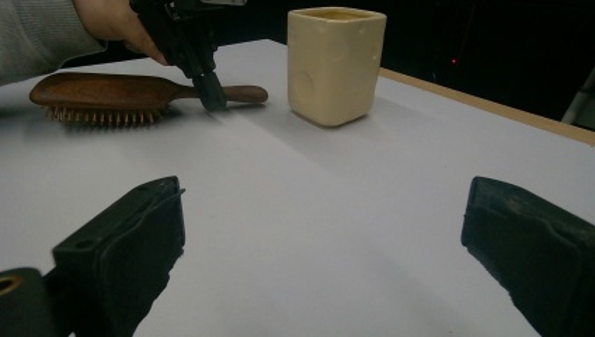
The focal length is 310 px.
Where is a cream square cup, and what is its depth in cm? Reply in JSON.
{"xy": [336, 34], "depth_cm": 27.6}
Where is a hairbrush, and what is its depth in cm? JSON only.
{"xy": [101, 100], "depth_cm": 31.2}
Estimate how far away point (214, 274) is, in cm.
18.2
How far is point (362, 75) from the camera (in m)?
0.32
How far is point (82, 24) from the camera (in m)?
0.30
